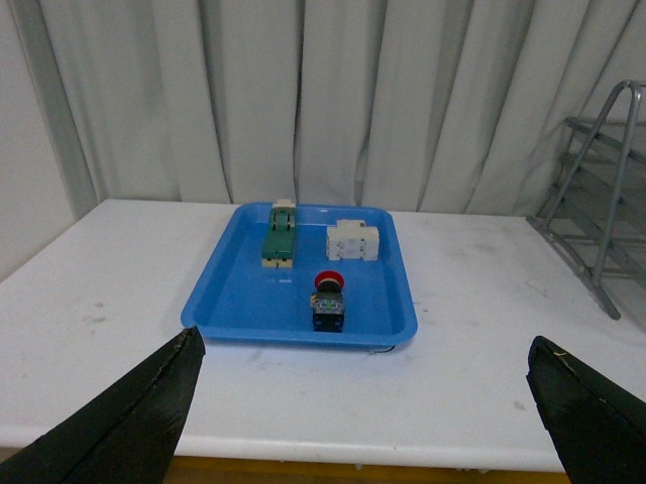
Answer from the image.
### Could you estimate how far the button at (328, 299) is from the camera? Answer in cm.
46.5 centimeters

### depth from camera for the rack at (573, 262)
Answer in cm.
61.0 centimeters

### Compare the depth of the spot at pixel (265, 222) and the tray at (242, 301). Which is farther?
the spot at pixel (265, 222)

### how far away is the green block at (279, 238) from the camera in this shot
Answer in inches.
23.1 inches

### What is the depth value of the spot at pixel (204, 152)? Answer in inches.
26.8 inches

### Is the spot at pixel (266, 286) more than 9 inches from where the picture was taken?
yes

